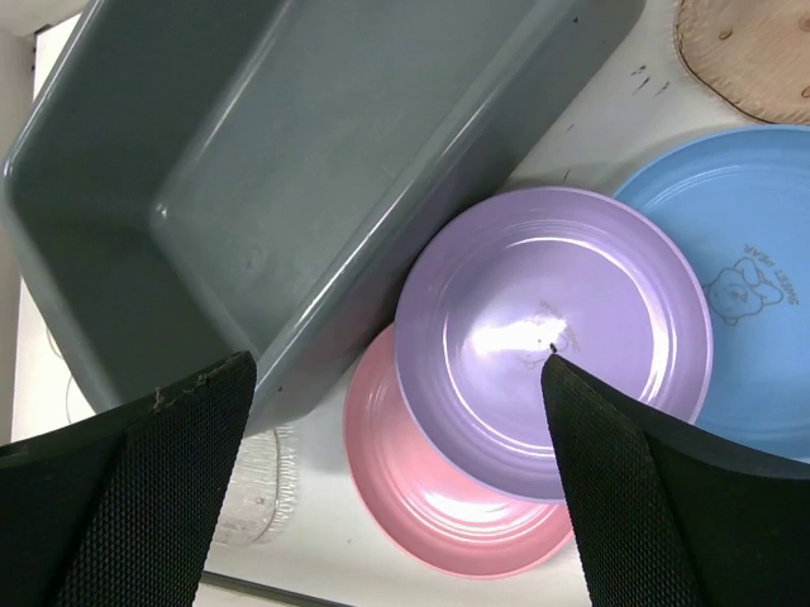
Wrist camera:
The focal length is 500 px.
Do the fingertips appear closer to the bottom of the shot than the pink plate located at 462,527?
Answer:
No.
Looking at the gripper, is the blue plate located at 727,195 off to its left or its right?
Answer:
For the blue plate located at 727,195, it's right.
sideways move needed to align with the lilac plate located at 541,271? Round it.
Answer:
9cm to the right, approximately.
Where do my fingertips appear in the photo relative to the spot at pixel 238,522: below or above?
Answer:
The fingertips appear above the spot at pixel 238,522 in the photo.
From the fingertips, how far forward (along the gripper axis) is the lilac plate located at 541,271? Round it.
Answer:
Close to 15cm.
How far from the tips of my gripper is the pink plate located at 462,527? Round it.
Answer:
28cm in a straight line.
